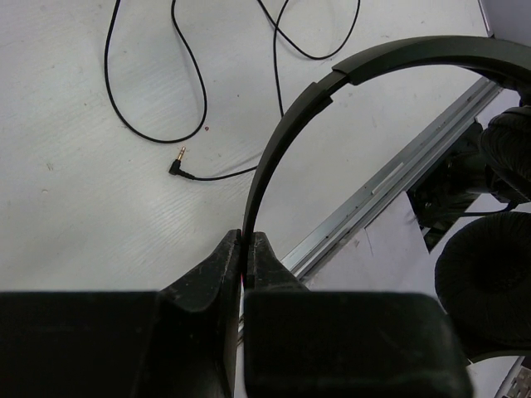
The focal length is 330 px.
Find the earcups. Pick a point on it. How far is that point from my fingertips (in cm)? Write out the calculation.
Where the fingertips would meet: pixel (247, 238), depth ≈ 14.9 cm
Earcups: pixel (489, 274), depth ≈ 15.5 cm
Ahead = object depth − fingertip depth = 15.5 − 14.9 = 0.6 cm
Right of the fingertips ≈ 11.6 cm
Down from the fingertips ≈ 1.8 cm
Distance = √(ahead² + right² + down²) = √(0.6² + 11.6² + 1.8²) = 11.8 cm
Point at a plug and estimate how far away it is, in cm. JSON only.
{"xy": [177, 162], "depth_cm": 30.0}
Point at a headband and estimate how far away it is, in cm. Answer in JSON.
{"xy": [286, 133], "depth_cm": 11.0}
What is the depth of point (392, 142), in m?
0.44
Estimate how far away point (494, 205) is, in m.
0.57
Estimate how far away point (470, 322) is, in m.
0.16
